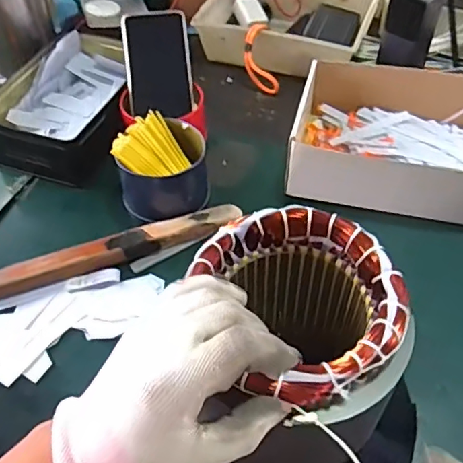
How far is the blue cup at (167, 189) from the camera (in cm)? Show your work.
Edges: (165, 119), (165, 220)
Physical size ≈ 11.4 cm
Size in the image = 220 - 119 = 101 px
Focal length ≈ 520 px
Distance from the camera = focal length * physical size / size in the image = 520 * 11.4 / 101 = 58.7 cm
